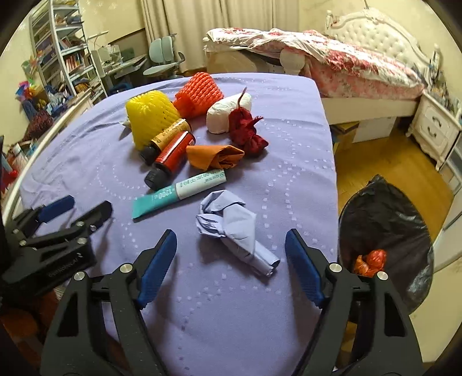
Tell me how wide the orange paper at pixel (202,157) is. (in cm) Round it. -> 2 centimetres, roughly.
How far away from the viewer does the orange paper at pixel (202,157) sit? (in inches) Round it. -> Roughly 6 inches from the viewpoint.
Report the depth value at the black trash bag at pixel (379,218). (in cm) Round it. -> I'd say 28 centimetres.
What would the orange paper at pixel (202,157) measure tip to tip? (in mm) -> Roughly 51 millimetres at its longest.
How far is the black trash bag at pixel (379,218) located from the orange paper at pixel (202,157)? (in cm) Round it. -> Just about 38 centimetres.
